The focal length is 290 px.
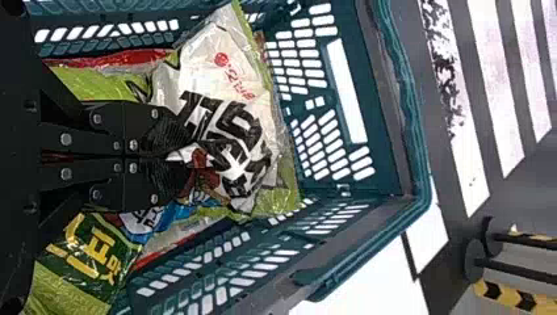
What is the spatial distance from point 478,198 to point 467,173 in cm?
27.0

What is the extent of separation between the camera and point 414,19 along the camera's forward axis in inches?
71.78

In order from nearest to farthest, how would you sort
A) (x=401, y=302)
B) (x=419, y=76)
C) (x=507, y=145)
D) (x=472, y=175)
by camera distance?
1. (x=401, y=302)
2. (x=419, y=76)
3. (x=472, y=175)
4. (x=507, y=145)

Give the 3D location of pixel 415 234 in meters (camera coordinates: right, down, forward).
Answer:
(0.842, 0.481, 1.741)

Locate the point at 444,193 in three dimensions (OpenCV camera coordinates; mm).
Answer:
(1139, 257, 1943)

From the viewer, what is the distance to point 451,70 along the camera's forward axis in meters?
2.054

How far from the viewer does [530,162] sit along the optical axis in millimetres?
2858

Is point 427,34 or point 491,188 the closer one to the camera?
point 427,34

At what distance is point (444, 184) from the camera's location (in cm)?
194.7

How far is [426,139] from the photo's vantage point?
184.7 cm

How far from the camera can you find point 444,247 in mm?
1923

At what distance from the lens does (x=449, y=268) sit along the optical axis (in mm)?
1948

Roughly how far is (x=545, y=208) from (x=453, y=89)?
2.172 metres

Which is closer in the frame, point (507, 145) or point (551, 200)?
point (507, 145)

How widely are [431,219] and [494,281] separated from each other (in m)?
0.791

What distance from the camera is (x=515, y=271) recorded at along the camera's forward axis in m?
1.836

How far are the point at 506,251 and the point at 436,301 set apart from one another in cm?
101.7

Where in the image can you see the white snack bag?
(210, 83)
